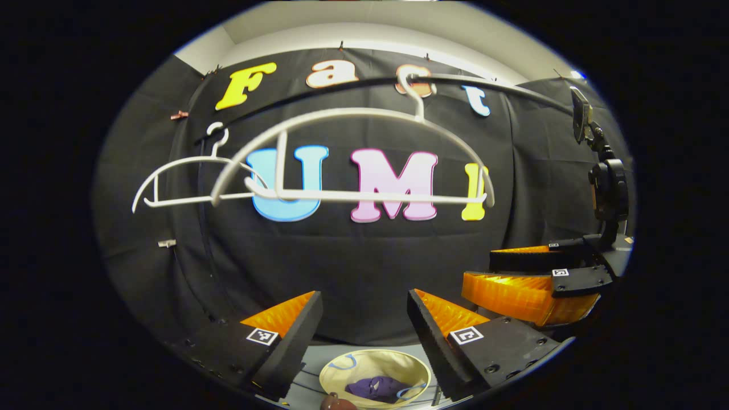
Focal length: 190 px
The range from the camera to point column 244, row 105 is twenty-three inches.
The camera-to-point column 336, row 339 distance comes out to twenty-six inches.
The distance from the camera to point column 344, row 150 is twenty-five inches.
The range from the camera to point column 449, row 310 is four inches.
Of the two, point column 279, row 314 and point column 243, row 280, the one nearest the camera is point column 279, row 314.
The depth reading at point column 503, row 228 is twenty-nine inches.
